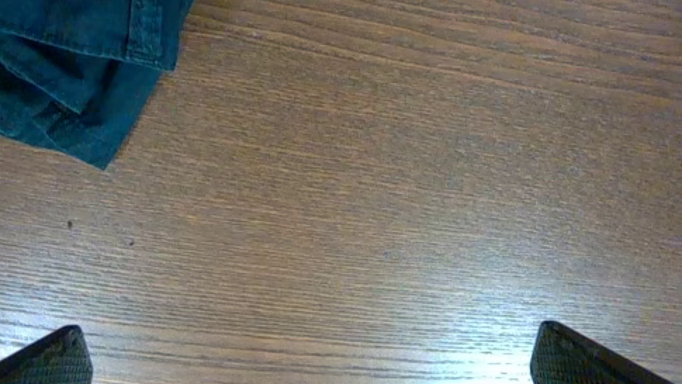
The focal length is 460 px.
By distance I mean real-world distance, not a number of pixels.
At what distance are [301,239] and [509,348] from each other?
0.403 feet

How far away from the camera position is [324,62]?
0.651 ft

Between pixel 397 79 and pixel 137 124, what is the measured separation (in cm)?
11.7

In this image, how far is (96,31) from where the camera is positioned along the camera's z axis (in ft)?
0.491

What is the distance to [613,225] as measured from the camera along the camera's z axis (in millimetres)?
229

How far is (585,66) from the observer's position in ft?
0.682

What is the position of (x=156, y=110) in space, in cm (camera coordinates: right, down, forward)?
(-8.2, -3.6, 19.8)

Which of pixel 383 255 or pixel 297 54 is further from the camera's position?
pixel 383 255

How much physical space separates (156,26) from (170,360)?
0.538 feet

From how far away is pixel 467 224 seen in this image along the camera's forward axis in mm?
222

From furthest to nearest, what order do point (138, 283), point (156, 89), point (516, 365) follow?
point (516, 365) → point (138, 283) → point (156, 89)

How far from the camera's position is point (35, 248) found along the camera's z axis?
0.685 ft

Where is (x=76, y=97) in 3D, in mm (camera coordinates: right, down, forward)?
(-104, -37, 173)

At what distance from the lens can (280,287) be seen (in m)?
0.223

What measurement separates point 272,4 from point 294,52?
22 mm

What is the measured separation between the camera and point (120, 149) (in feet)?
0.657

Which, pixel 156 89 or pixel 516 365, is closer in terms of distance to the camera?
pixel 156 89

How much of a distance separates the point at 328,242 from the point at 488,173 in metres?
0.082

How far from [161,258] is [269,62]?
105mm

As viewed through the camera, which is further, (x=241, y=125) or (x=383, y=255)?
(x=383, y=255)

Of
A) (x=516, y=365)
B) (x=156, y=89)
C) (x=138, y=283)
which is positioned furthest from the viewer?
(x=516, y=365)

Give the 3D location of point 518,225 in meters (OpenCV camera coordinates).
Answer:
(0.085, 0.016, 0.225)

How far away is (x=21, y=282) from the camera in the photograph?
0.212 m
